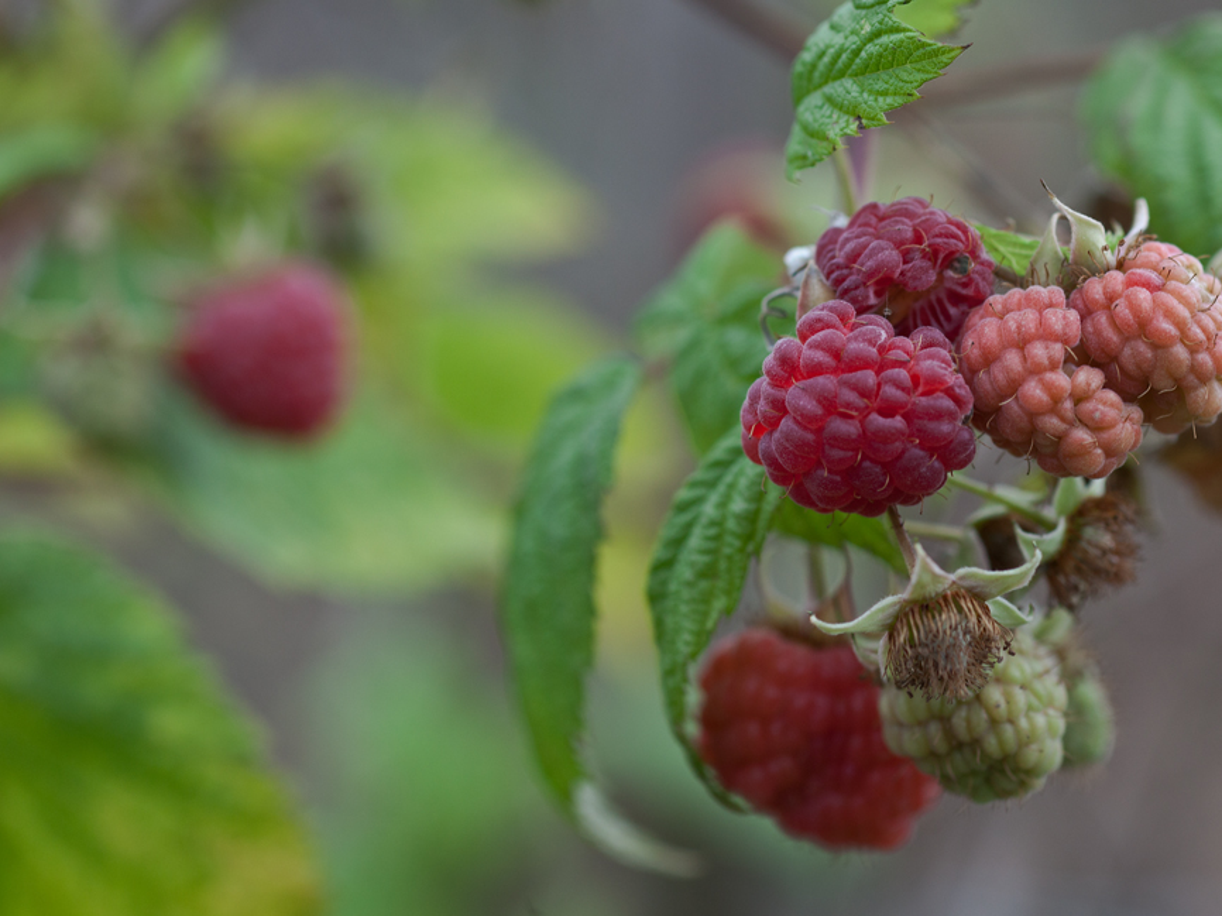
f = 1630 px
Actual length of the red raspberry near (x=807, y=743), please.

approximately 2.4 centimetres

How far do you reckon the green unripe raspberry near (x=987, y=727) is from the red raspberry near (x=807, y=743)?

approximately 2.4 centimetres

Give an estimate of the overall length of the green unripe raspberry near (x=987, y=727).

approximately 1.3 centimetres

I'm curious how wide the raspberry near (x=858, y=412) is.

approximately 1.6 centimetres

